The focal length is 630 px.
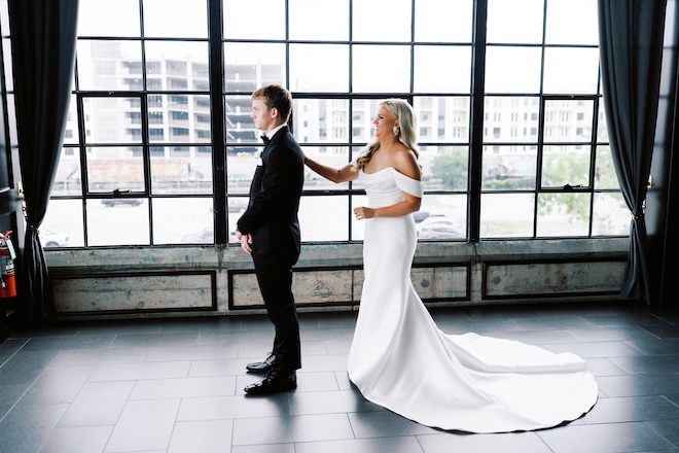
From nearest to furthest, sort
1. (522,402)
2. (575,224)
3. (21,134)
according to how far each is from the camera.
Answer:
(522,402) < (21,134) < (575,224)

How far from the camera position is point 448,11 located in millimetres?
5223

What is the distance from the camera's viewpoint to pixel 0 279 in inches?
172

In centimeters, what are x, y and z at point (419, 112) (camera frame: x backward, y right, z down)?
(-535, 68, -97)

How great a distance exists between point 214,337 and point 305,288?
0.93 m

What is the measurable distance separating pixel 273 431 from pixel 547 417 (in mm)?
1420

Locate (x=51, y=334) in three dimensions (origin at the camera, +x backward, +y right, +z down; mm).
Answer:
(-4691, -2142, 801)

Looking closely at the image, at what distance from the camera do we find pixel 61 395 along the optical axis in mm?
3600

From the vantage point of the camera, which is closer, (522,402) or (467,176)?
(522,402)

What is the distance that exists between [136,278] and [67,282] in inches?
20.8

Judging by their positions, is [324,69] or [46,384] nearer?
[46,384]

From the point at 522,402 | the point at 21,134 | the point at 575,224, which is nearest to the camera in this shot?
the point at 522,402

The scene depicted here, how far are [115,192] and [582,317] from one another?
3902mm

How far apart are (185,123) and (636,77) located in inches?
147

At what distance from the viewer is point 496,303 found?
552cm

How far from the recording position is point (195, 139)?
5086mm

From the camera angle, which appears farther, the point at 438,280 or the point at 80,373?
the point at 438,280

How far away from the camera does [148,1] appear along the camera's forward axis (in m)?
4.89

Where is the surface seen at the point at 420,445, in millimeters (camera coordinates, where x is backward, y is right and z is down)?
(-3023, 388, 1049)

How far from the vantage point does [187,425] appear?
323 cm

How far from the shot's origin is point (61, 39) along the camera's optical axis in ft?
15.1

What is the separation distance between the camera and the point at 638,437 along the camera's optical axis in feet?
10.2

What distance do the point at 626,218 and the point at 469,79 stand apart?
1.94 m
